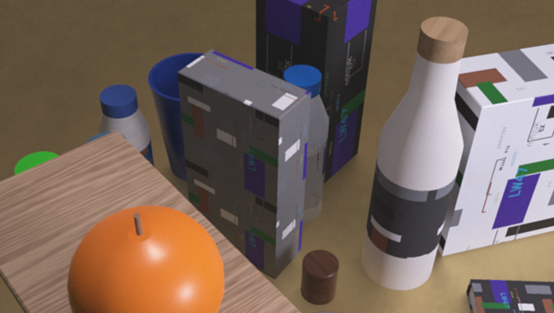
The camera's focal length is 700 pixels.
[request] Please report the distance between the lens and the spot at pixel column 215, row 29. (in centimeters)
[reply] 88.0 centimetres
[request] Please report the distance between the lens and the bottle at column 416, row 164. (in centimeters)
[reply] 48.9 centimetres
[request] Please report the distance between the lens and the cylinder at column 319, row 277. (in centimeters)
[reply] 54.4 centimetres
